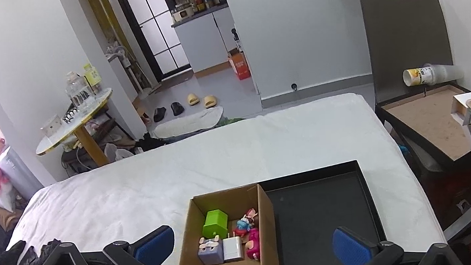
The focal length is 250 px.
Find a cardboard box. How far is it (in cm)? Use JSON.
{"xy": [237, 60], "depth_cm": 214.3}
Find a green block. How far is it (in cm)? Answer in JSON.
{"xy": [215, 225], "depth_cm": 47.0}
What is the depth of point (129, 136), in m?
1.849
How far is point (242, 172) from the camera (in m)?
0.652
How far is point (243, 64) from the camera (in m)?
2.178
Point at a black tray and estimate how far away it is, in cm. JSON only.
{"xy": [313, 203], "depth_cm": 50.2}
